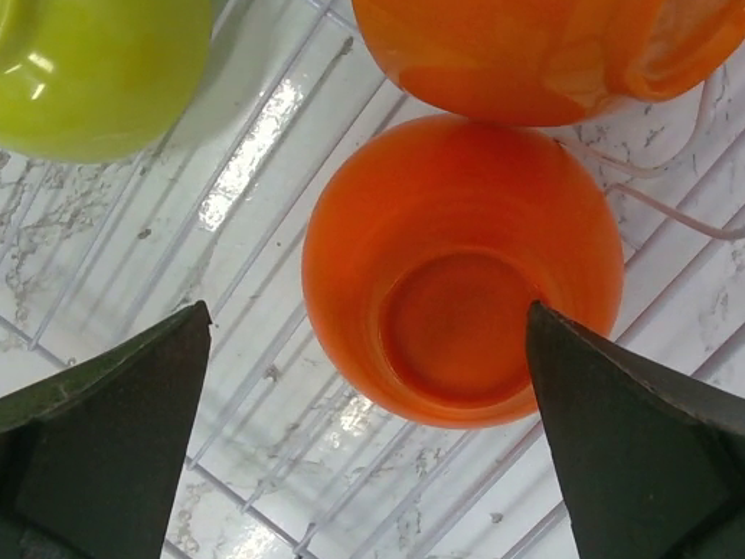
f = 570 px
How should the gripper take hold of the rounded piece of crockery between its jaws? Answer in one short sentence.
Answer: Close the jaws gently on opposite sides so the smooth, curved surface doesn't slip or get damaged.
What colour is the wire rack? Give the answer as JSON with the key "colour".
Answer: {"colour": "white"}
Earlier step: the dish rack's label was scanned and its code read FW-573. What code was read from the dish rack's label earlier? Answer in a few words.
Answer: The code FW-573
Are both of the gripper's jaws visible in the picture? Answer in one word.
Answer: Yes
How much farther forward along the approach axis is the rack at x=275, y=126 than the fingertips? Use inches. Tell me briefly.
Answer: Approx. 4.2 inches.
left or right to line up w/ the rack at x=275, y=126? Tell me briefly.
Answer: Left, that's it.
